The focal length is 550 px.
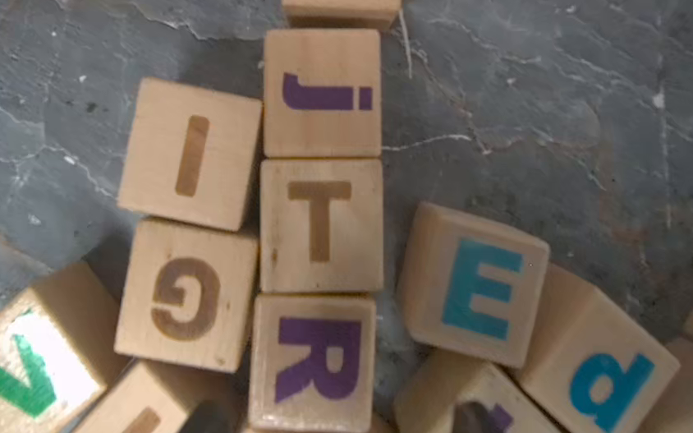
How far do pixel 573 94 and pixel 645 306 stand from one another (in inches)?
2.49

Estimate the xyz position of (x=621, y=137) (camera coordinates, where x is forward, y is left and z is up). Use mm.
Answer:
(164, -83, 23)

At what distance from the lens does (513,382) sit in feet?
0.48

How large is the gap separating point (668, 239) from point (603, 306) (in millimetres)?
45

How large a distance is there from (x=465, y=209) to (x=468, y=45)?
0.04 m

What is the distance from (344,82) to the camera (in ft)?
0.43

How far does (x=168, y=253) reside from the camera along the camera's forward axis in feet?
0.44

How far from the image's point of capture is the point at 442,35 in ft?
0.52

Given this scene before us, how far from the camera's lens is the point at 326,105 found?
0.431 feet

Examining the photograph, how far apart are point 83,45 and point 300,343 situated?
0.327 feet

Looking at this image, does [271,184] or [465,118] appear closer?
[271,184]

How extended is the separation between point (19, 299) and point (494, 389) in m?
0.12

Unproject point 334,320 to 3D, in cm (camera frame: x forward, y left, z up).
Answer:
(13.9, 0.3, -2.2)

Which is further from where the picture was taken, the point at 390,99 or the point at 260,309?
the point at 390,99

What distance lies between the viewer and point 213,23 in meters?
0.15

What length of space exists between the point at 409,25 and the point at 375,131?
0.140ft

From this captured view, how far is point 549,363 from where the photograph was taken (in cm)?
14.4

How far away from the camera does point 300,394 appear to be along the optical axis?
14.2 centimetres

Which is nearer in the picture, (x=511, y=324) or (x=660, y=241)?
(x=511, y=324)

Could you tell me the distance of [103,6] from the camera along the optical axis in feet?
0.51

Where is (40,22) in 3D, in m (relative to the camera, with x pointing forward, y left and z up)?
(0.154, 0.089, 0.053)
